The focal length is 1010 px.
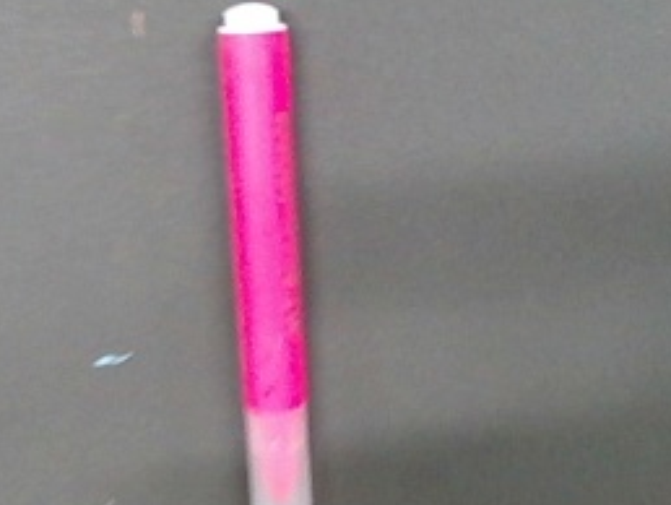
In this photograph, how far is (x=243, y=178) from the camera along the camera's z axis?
0.244m

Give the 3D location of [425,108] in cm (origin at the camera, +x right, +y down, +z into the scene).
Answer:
(2.2, -3.5, 25.2)

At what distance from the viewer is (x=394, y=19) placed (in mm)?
248

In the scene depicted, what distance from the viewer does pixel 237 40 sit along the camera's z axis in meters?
0.236

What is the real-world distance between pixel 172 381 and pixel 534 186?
0.105 m

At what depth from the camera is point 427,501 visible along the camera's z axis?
27.2 centimetres

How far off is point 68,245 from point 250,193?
1.94 inches

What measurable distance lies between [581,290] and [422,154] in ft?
0.179

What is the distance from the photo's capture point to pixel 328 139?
0.827 feet

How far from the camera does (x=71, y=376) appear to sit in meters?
0.259

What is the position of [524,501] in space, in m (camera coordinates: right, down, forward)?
(0.051, 0.067, 0.274)

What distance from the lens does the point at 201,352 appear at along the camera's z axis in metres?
0.260

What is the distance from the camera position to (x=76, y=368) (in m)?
0.259

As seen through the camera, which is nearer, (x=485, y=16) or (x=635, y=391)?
(x=485, y=16)

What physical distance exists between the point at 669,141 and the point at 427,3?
7.0 centimetres
